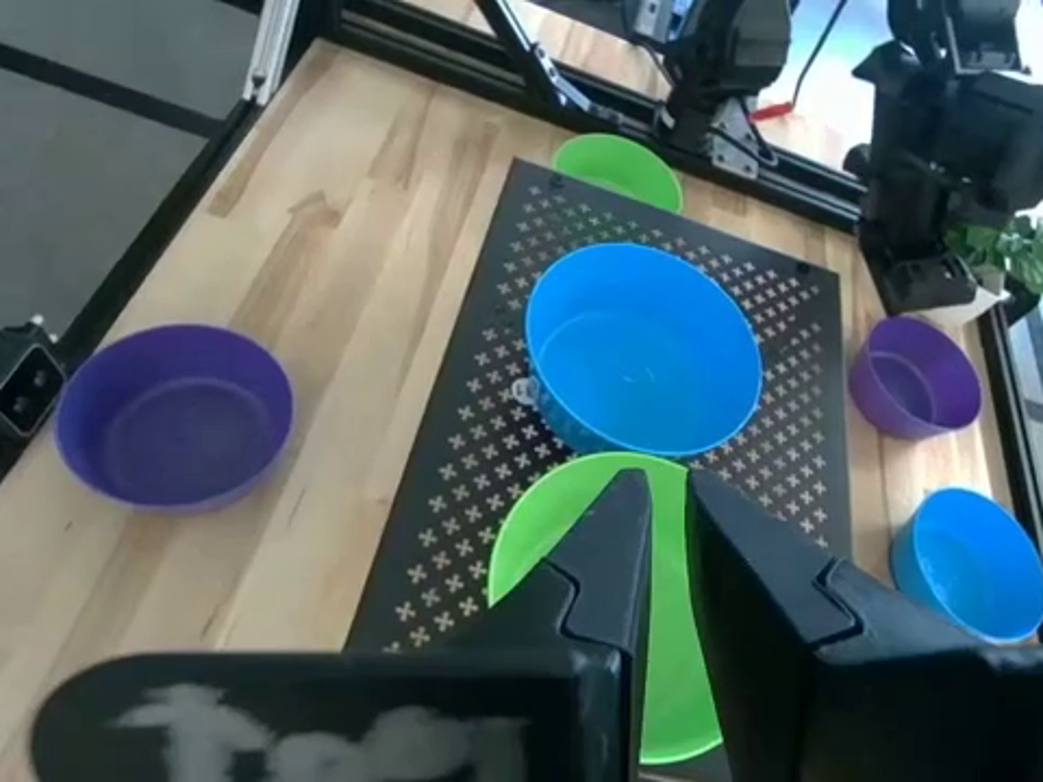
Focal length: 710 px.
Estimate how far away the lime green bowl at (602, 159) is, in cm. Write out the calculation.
True span ≈ 11.3 cm
Edge pixels: (563, 144), (681, 187)
Span in the image = √((681 - 563)² + (187 - 144)²) = 126 px
Depth = focal length · true span / span in the image = 710 · 11.3 / 126 = 63.7 cm
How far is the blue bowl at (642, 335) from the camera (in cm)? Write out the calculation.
True span ≈ 11.2 cm
Edge pixels: (529, 350), (757, 350)
Span in the image = 757 - 529 = 228 px
Depth = focal length · true span / span in the image = 710 · 11.2 / 228 = 34.9 cm
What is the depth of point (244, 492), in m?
0.396
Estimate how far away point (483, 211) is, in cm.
61.1
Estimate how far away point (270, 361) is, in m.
0.438
